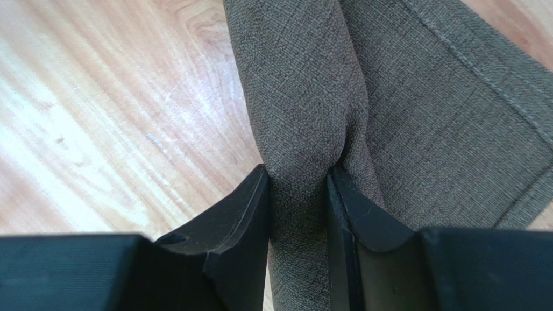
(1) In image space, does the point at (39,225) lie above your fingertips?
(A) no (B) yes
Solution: A
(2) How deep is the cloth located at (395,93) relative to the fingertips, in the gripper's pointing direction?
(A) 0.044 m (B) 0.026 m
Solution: B
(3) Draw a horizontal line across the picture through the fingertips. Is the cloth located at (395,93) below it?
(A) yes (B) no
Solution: B
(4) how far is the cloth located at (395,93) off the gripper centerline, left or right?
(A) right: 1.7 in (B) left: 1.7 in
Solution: A
